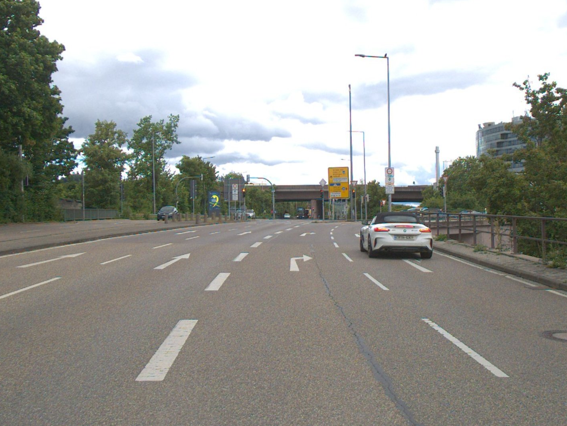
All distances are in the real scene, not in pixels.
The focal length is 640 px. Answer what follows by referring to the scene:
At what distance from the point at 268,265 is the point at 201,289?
4.68m

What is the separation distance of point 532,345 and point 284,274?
7773 millimetres

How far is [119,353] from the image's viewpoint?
6.73m

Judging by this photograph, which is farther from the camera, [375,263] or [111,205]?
[111,205]

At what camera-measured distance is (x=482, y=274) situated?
14.6m

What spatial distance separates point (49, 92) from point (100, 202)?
36978mm

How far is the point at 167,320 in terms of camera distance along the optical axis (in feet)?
28.2

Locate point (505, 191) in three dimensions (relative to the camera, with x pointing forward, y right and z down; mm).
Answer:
(20423, 7138, -663)

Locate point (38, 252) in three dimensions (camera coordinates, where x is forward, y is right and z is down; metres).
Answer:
(20.14, -7.47, 1.15)

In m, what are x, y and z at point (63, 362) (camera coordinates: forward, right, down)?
(6.40, -2.13, 1.38)

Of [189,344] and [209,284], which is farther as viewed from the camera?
[209,284]

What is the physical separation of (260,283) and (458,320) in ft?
15.9

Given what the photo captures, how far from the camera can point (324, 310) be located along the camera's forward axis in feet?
30.7

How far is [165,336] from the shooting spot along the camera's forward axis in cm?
757

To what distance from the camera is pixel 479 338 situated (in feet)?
24.5

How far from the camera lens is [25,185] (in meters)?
46.3

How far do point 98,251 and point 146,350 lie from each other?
14.6m

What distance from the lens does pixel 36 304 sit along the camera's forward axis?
10094mm

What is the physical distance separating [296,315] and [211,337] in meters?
1.87

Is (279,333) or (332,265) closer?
(279,333)

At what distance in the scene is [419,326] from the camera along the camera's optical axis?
8.10 m

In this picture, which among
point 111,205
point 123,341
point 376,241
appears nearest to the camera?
point 123,341

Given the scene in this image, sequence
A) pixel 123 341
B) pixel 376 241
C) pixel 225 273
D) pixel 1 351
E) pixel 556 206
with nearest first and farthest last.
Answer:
pixel 1 351 → pixel 123 341 → pixel 225 273 → pixel 376 241 → pixel 556 206
